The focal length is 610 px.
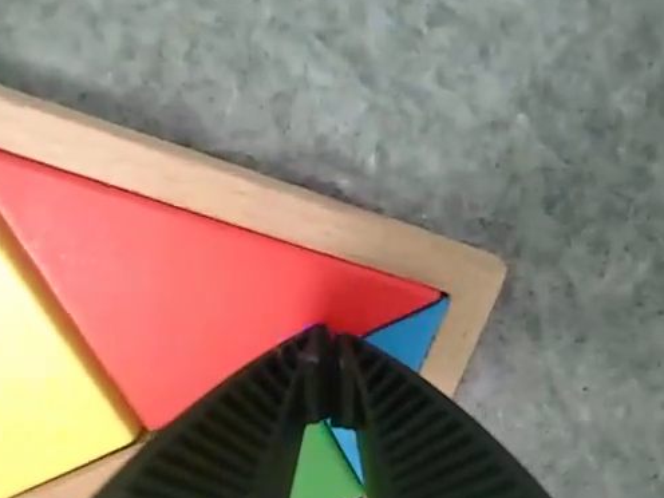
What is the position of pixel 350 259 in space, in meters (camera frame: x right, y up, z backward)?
(0.004, -0.002, -0.119)

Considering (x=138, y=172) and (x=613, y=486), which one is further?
(x=613, y=486)

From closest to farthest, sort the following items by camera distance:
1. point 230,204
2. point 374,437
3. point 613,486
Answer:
1. point 374,437
2. point 230,204
3. point 613,486

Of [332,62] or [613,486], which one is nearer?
[332,62]

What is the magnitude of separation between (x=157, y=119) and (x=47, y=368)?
5.5 centimetres

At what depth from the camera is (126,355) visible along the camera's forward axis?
0.420ft

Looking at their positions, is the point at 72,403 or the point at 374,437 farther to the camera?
the point at 72,403

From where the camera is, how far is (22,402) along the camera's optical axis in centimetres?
13.0

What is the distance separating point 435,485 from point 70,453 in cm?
8.7

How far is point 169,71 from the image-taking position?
0.391 feet

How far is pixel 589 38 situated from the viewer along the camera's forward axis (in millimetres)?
112

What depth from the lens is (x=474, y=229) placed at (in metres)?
0.124

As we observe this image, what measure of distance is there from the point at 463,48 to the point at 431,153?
0.067ft

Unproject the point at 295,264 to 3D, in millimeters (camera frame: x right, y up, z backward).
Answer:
(-7, -3, -120)

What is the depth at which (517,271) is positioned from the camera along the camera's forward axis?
0.126 metres

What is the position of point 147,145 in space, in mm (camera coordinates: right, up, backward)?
(-33, 19, -113)

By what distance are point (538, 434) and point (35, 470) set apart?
0.112 meters

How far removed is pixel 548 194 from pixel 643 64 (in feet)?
0.097

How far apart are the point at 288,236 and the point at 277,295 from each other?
0.013 m

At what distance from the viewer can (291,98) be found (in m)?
0.119

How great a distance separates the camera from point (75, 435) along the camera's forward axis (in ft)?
0.434

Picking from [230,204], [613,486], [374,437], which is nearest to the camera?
[374,437]

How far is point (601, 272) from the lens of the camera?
4.93 inches
